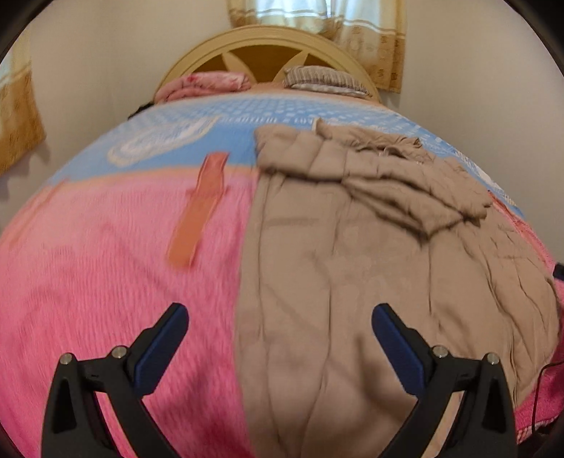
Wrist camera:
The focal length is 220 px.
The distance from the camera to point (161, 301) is 15.5 centimeters.
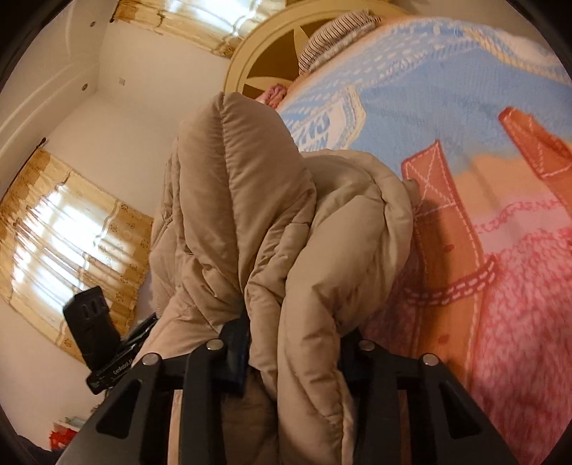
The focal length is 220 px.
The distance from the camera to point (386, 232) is 8.7 centimeters.
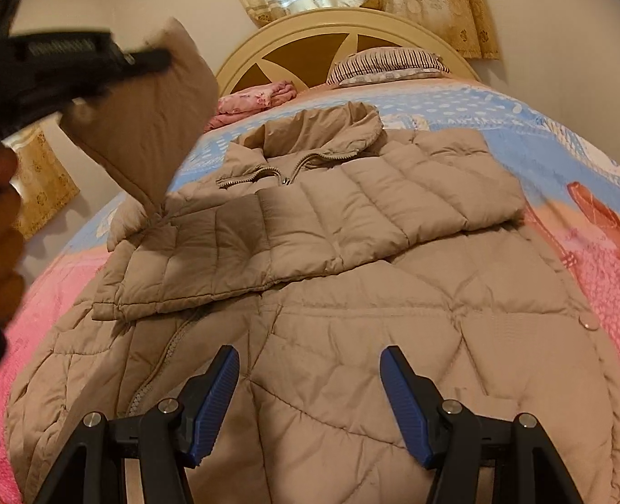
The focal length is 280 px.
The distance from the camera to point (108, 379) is 13.8 centimeters.
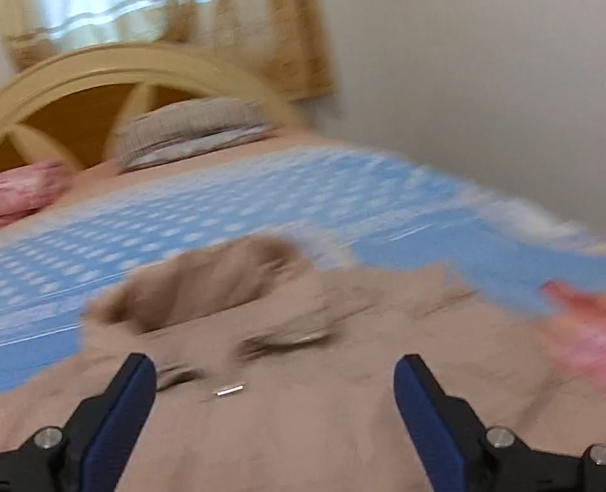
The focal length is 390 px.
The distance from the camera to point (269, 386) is 31.7 centimeters.
